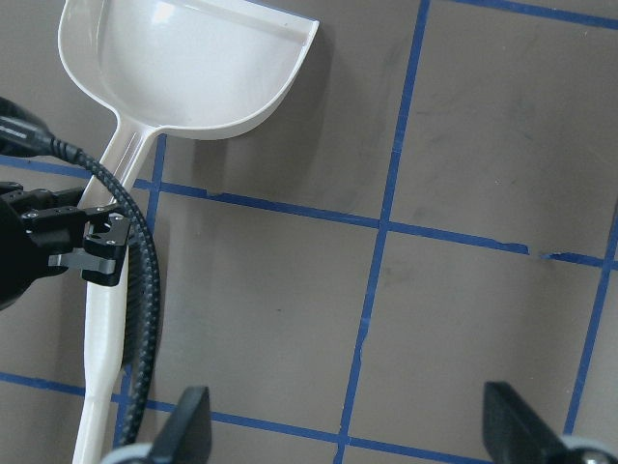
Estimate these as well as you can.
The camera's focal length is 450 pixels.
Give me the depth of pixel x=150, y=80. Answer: Pixel x=150, y=80 sits about 0.461 metres away.
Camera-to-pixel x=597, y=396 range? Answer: Somewhere near 0.476 metres.
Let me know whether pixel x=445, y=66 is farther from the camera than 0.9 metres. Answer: no
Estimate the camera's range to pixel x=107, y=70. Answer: Somewhere near 0.456 metres.
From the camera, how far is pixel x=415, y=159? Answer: About 0.463 metres from the camera.
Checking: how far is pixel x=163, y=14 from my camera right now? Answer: Pixel x=163, y=14 sits about 0.453 metres away.
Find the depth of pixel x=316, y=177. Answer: Somewhere near 0.467 metres.
